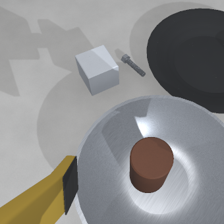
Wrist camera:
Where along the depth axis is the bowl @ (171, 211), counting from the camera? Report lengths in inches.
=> 9 in
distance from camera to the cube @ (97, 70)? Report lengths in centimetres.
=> 26 cm
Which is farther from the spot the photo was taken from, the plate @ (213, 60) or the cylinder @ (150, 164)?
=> the plate
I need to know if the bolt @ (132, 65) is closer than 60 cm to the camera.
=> yes
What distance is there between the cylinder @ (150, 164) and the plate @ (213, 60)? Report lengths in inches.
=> 7 in
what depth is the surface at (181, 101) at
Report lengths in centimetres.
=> 23 cm
